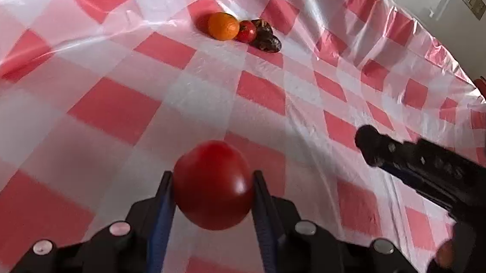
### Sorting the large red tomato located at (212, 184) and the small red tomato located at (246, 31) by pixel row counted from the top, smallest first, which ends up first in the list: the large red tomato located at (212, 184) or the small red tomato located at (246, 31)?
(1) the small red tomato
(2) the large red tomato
1

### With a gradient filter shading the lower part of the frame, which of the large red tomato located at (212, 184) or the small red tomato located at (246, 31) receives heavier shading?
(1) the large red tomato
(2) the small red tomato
1

